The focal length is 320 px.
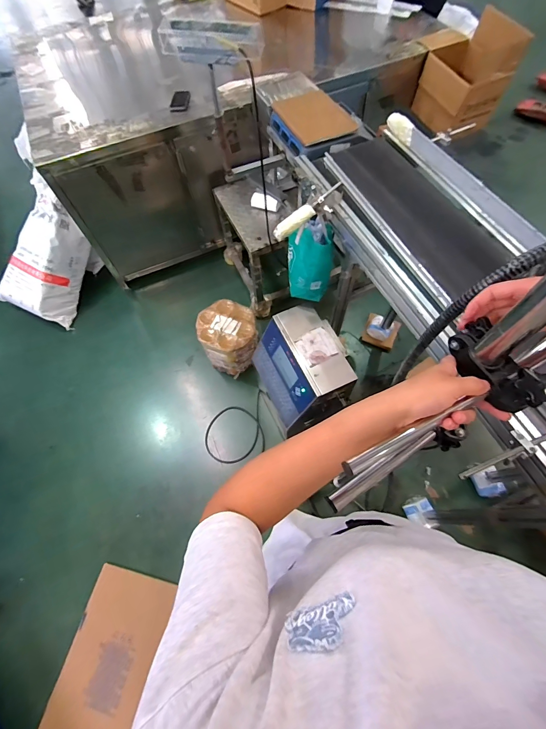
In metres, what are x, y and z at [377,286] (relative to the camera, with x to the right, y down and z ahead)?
(0.313, -0.233, 0.952)

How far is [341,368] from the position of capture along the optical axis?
110.9 cm

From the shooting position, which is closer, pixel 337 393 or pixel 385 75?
pixel 337 393

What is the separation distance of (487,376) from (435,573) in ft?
0.670

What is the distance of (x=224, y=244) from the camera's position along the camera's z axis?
83.30 inches

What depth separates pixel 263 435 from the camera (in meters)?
1.558

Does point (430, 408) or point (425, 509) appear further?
point (425, 509)

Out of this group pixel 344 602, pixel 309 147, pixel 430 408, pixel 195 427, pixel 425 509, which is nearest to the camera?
pixel 344 602

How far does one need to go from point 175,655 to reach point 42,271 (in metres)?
2.053

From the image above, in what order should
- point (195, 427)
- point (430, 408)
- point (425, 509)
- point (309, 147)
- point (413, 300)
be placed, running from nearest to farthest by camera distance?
1. point (430, 408)
2. point (413, 300)
3. point (309, 147)
4. point (425, 509)
5. point (195, 427)

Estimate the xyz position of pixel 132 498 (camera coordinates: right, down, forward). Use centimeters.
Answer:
(-65.8, 62.4, 149.2)

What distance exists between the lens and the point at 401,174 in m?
1.084

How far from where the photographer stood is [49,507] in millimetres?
1454

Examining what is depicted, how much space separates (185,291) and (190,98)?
991 mm

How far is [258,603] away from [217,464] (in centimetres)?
131.7

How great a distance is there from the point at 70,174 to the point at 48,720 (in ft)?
6.602

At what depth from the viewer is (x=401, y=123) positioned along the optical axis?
1031 mm

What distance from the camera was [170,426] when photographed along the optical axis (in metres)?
1.647

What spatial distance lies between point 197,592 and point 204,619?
0.032m

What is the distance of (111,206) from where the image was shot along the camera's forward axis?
161.6 cm

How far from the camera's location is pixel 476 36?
1604mm

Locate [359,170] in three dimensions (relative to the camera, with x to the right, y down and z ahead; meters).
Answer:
(0.297, -0.663, 1.091)

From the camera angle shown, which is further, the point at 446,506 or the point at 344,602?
the point at 446,506
